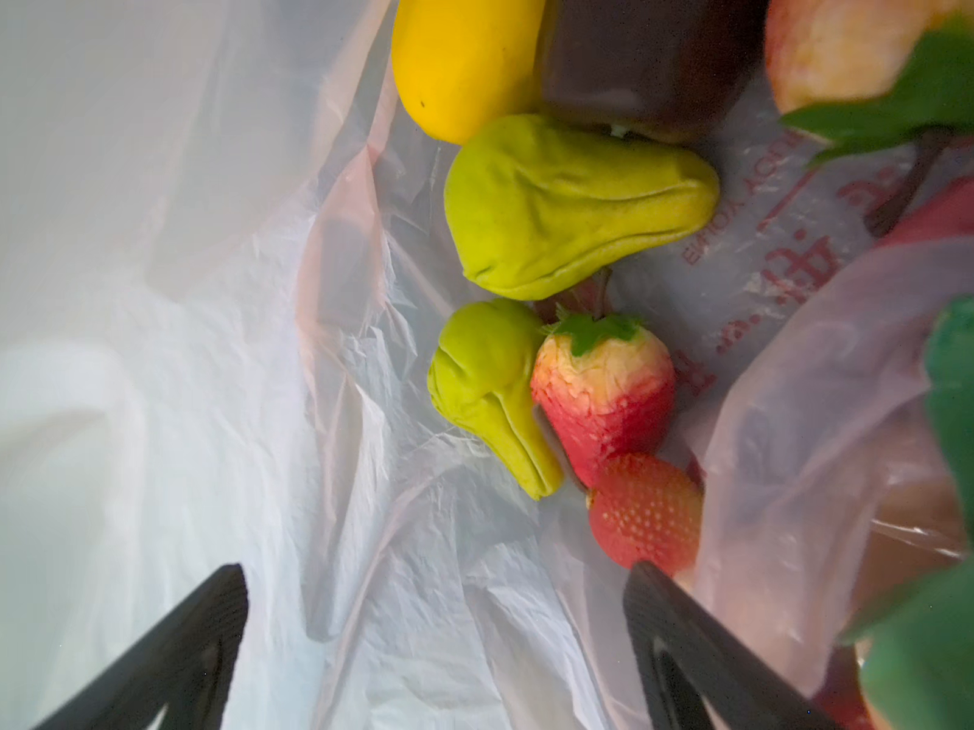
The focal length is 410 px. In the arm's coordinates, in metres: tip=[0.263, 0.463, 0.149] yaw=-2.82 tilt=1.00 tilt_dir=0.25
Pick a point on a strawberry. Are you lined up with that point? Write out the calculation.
Strawberry: pixel (605, 376)
Going straight down, the gripper lands at: (649, 449)
Error right in the image ~ -0.017 m
Error up in the image ~ 0.021 m
Image right, in the arm's axes = (cos(yaw), sin(yaw)) = (cos(-2.82), sin(-2.82)) = (-0.949, -0.316)
Image up, in the arm's axes = (-sin(yaw), cos(yaw)) = (0.316, -0.949)
Move = error right * image right + error up * image up = -0.017 * (-0.949, -0.316) + 0.021 * (0.316, -0.949) = (0.023, -0.015) m
Goal = tip + move = (0.263, 0.463) + (0.023, -0.015) = (0.286, 0.448) m
Length of the move = sqrt(0.023**2 + (-0.015)**2) = 0.027 m
Lined up (within 0.02 m)? 0.027 >= 0.02, so no
